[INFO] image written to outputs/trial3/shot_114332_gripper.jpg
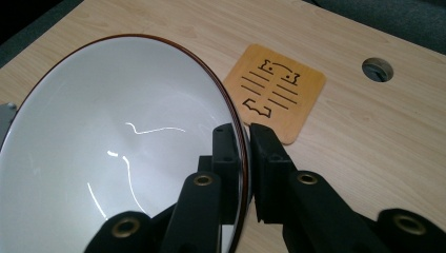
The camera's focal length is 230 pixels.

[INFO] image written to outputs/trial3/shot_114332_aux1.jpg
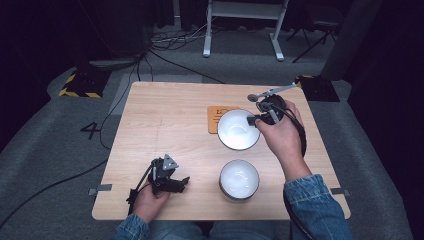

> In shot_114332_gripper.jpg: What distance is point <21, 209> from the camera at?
Approximately 158 mm.
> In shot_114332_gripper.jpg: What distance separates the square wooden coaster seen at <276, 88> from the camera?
362 mm or so.
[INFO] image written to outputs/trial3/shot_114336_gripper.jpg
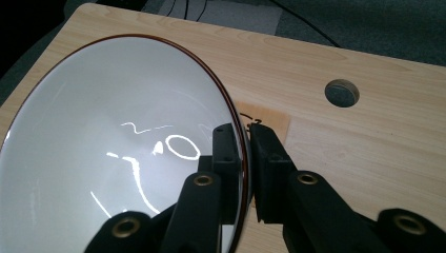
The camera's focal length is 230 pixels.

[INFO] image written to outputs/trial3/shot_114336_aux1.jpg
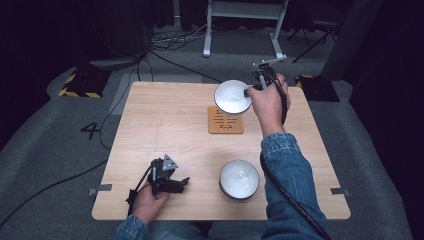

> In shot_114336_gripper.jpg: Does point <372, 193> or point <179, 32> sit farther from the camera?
Farther: point <179, 32>
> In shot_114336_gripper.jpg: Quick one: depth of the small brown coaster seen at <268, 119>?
338 mm or so.
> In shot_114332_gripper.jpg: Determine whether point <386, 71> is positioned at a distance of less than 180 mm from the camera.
no
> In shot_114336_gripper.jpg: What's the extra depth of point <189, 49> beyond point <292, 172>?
Something like 336 mm.
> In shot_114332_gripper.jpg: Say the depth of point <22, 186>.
Somewhere near 161 mm.
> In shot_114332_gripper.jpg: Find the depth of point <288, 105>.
Estimated at 350 mm.
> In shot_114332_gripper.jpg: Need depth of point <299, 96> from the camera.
The camera is 355 mm from point <299, 96>.
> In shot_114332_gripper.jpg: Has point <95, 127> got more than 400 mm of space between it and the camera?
no
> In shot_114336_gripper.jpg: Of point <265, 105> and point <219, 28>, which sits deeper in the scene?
Point <219, 28> is deeper.
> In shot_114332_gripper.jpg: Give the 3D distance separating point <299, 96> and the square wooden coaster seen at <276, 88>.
About 37 mm, straight-line.
